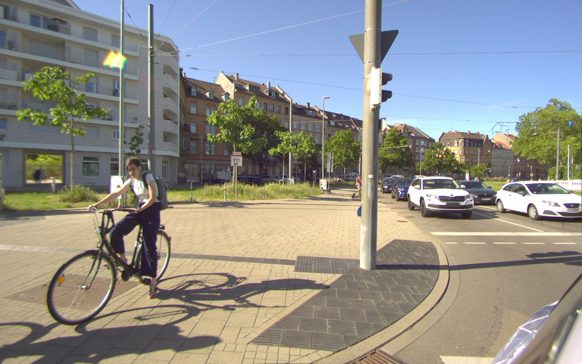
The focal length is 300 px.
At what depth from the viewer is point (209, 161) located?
58967 millimetres

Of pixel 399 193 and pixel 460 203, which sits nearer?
pixel 460 203

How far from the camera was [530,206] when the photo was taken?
38.4ft

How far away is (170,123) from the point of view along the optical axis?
129 ft

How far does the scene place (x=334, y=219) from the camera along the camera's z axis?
1014 centimetres

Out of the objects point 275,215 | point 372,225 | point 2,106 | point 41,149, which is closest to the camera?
point 372,225

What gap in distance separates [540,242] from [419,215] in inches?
217

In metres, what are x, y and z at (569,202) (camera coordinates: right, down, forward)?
(9.88, 0.80, 10.52)

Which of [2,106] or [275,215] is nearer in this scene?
[275,215]

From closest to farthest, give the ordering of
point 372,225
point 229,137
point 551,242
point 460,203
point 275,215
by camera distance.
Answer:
point 551,242
point 372,225
point 275,215
point 460,203
point 229,137

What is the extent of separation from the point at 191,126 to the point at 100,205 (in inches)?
2232

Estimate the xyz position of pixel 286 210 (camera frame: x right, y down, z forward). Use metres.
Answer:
(-0.03, 1.25, 12.02)

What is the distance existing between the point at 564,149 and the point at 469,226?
69.4 metres

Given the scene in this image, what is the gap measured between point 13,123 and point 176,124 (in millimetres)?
17091

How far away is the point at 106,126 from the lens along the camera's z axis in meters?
34.6

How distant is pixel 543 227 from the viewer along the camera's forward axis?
30.6ft

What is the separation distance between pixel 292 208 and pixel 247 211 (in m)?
2.23

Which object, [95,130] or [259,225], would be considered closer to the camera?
[259,225]

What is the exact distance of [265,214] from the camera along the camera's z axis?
434 inches

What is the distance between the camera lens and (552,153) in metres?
58.9

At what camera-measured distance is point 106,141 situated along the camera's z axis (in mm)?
34587

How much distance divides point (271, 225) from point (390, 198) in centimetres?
1629

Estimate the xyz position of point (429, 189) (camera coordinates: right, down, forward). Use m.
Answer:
(5.93, 0.43, 12.51)
